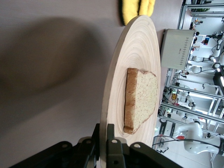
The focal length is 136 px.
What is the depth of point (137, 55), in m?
0.241
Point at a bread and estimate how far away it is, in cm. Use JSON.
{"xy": [141, 100], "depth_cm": 24.5}
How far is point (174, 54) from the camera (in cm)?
85.4
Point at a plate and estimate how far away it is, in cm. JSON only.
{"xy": [136, 63], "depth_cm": 24.6}
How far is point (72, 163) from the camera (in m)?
0.086
